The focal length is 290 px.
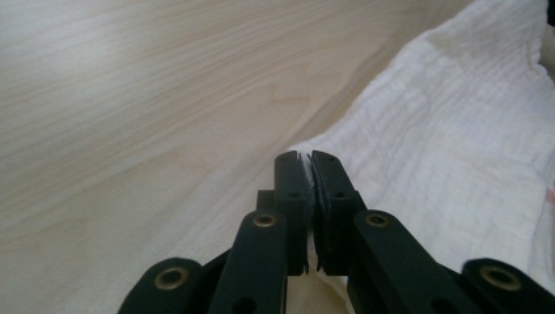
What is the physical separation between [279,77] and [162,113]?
7.9 cm

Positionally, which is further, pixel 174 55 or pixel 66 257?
pixel 174 55

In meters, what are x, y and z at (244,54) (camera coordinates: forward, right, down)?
(0.194, -0.023, -0.070)

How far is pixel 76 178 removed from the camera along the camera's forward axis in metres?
0.120

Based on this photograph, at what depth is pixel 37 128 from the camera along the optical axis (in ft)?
0.418

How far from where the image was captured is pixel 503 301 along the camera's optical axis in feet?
0.167

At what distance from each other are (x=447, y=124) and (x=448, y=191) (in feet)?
0.191

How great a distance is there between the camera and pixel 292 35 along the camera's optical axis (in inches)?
8.72

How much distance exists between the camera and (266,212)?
7.5 centimetres

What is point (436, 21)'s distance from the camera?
0.310 m

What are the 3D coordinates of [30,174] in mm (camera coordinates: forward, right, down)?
(116, -102, 7)

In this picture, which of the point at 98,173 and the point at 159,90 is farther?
the point at 159,90

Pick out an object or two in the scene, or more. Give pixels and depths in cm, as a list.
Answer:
- towel (458,143): 19.1 cm

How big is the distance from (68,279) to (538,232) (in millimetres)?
236

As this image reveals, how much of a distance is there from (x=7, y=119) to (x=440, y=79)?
268 mm

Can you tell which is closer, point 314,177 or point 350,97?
point 314,177

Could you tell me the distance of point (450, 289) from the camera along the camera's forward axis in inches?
1.95

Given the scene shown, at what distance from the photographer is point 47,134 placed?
0.127 metres
